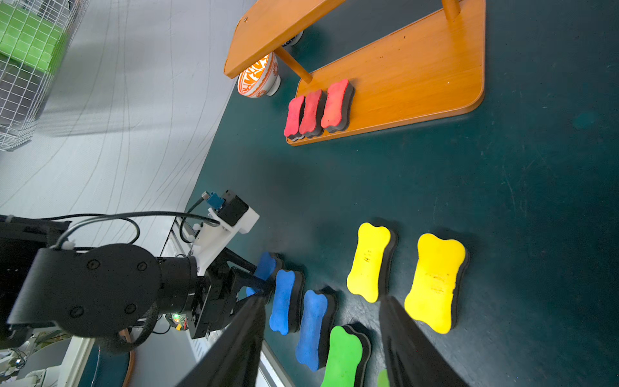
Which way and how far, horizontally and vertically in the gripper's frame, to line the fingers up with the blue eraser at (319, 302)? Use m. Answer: right: 0.001 m, then down: 0.129 m
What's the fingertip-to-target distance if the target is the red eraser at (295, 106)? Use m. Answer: ~0.334 m
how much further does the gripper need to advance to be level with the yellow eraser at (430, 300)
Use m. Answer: ~0.064 m
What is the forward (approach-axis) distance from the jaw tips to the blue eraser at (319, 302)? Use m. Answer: ~0.105 m
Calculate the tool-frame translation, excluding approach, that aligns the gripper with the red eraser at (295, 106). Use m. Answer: left: 0.038 m, then up: 0.041 m
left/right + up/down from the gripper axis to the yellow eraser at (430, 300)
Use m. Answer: right: 0.094 m, then down: 0.072 m
